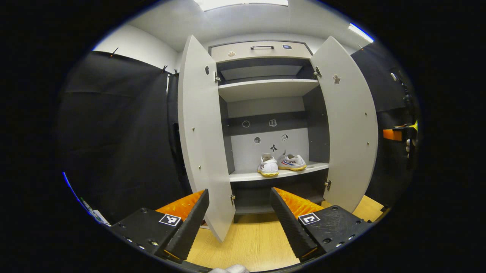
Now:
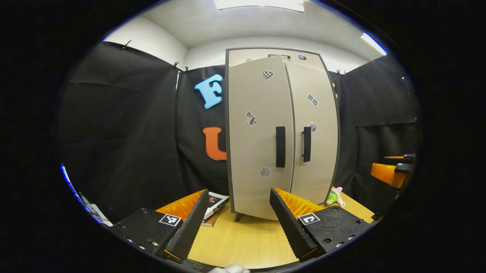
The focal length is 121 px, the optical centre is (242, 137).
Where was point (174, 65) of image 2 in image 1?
[163, 69]
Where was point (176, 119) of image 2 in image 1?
[169, 122]
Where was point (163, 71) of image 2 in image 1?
[153, 76]
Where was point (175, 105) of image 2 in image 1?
[167, 108]
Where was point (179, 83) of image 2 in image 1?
[169, 86]
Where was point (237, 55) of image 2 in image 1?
[220, 51]
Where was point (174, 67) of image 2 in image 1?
[163, 71]
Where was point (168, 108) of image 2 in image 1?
[160, 111]
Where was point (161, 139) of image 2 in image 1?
[154, 143]
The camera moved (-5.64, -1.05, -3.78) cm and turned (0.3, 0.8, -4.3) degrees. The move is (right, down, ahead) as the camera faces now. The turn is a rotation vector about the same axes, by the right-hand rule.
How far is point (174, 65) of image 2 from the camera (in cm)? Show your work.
Match in image 1: (163, 69)
Lens distortion: too large to triangulate
Depth by eye ≈ 82.3 cm
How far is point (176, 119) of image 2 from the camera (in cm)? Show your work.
Match in image 1: (169, 122)
Lens distortion: too large to triangulate
Depth by eye ≈ 93.4 cm
